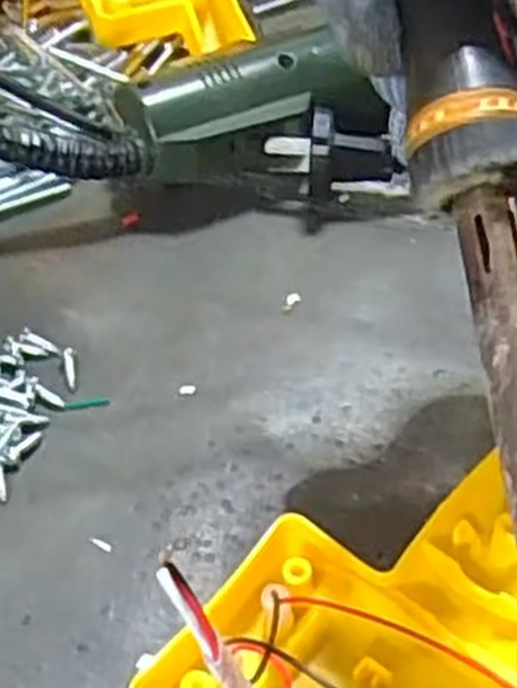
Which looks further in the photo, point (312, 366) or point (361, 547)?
point (312, 366)

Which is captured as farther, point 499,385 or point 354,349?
point 354,349

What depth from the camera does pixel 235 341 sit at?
1.057 feet

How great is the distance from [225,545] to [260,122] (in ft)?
0.527

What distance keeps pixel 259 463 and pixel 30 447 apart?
2.69 inches

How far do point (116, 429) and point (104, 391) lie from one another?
0.017m

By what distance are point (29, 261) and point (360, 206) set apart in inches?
4.82

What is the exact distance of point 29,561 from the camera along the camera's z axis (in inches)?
10.49

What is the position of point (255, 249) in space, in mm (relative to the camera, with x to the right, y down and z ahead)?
(-1, -34, 354)

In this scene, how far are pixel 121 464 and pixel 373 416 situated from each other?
78 mm

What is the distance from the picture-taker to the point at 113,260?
1.159 feet

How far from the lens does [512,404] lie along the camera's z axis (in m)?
0.173

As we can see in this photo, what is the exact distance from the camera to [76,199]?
372mm

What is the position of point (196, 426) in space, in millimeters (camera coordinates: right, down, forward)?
(-19, 25, 297)

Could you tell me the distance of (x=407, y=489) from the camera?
0.280 metres

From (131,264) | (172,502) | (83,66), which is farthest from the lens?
(83,66)

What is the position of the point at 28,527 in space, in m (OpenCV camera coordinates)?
(-0.065, 0.052, 0.274)

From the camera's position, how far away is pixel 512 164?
0.180 meters

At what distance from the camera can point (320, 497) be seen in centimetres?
27.8

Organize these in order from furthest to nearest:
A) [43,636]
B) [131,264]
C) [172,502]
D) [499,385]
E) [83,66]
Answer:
1. [83,66]
2. [131,264]
3. [172,502]
4. [43,636]
5. [499,385]

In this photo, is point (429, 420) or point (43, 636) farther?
point (429, 420)

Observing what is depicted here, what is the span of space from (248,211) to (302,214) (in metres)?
0.020

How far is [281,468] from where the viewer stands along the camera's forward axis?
0.937 feet
